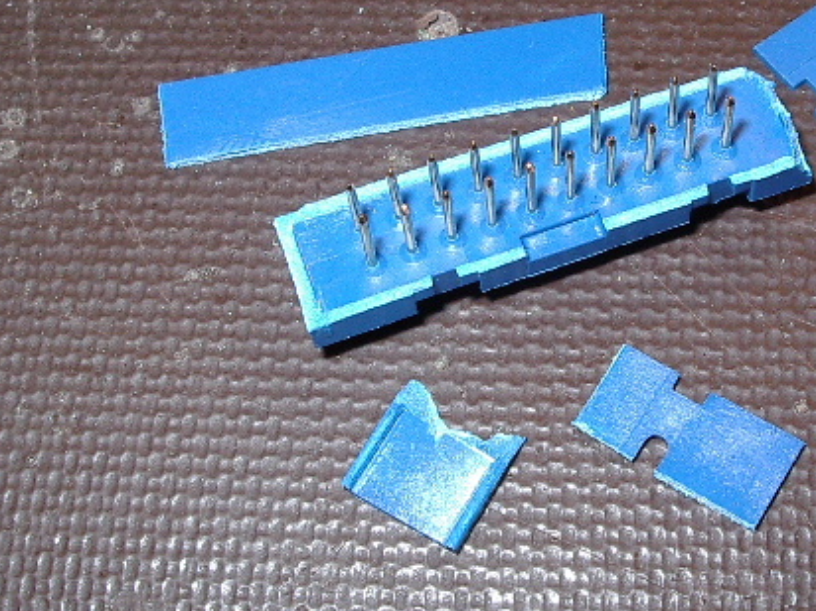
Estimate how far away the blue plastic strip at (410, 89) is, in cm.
12.5
